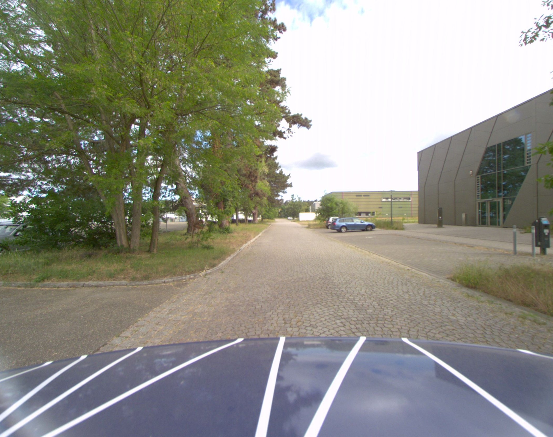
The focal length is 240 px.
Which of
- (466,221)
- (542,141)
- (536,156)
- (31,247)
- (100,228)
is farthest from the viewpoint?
(466,221)

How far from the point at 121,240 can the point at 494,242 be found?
1754 cm

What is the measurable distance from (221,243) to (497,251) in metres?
12.9

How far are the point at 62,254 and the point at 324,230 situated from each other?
79.4 feet

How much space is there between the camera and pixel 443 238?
15.5 meters

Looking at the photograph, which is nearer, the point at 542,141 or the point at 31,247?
the point at 31,247

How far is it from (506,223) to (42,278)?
2878cm

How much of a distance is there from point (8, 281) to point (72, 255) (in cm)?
193

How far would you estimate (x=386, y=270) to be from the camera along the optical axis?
294 inches

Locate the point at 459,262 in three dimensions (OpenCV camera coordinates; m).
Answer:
(6.76, 1.60, 8.55)

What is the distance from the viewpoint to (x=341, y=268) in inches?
300

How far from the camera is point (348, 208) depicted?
7036cm

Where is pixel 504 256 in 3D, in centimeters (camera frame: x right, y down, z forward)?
(897, 149, 905)

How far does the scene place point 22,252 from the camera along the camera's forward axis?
27.0 feet

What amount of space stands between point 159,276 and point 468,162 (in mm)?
29402

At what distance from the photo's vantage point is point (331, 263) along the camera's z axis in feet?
27.5

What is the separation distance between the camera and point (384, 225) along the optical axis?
2693cm

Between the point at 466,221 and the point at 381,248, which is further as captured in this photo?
the point at 466,221

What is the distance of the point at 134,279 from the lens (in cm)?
623

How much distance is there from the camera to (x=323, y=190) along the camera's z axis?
116 ft

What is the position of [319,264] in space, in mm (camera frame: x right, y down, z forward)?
(1520, 1599, 8199)

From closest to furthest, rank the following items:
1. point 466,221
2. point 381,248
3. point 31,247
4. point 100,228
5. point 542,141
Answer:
point 31,247 < point 100,228 < point 381,248 < point 542,141 < point 466,221

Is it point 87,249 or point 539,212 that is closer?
point 87,249
